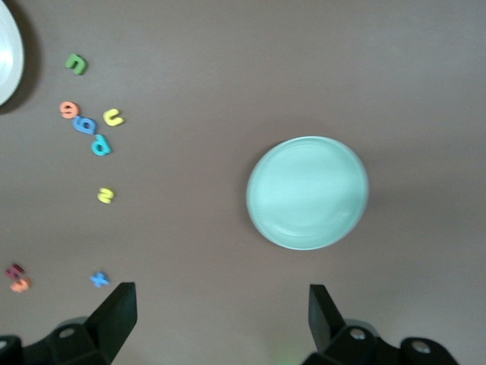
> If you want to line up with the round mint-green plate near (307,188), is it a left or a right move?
Right
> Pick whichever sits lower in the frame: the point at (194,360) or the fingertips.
The point at (194,360)
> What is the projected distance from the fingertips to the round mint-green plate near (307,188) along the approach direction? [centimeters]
Roughly 34.5 cm
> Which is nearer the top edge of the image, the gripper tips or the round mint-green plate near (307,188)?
The round mint-green plate near (307,188)
